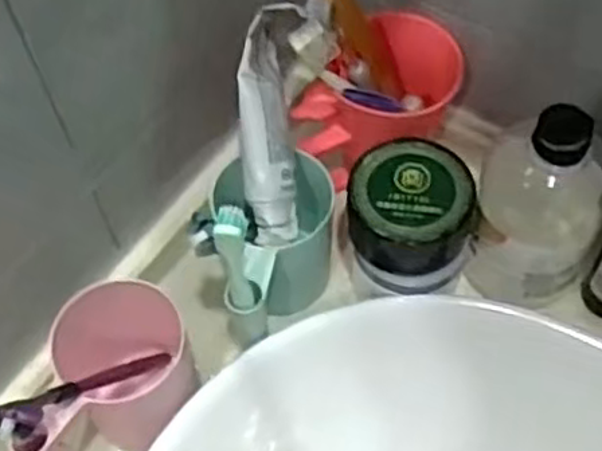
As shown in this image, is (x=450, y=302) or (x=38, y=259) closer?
(x=38, y=259)

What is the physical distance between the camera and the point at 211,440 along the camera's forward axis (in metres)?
0.50

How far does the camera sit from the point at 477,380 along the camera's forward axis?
563 mm

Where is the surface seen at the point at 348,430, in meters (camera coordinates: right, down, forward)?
(0.030, 0.129, 0.544)

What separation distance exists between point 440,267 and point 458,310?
0.141 feet

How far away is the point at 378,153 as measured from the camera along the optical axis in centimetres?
53.1

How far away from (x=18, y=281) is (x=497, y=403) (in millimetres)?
311

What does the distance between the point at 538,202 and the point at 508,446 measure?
0.542 feet

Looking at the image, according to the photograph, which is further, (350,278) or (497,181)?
(350,278)

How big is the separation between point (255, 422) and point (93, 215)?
0.16 metres

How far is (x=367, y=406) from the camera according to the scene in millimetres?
548

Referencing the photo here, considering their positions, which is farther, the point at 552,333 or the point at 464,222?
the point at 552,333

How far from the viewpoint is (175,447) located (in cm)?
48.9

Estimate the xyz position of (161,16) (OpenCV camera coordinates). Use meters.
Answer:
(-0.081, -0.122, 0.501)

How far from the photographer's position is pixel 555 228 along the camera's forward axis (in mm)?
518

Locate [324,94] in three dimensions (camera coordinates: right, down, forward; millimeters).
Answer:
(15, -84, 554)

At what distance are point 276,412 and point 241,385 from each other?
29 millimetres

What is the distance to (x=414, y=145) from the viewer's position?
1.757 ft

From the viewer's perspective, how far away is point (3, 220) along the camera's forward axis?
47.1 centimetres

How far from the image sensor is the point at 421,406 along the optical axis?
21.90 inches

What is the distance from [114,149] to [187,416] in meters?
0.16
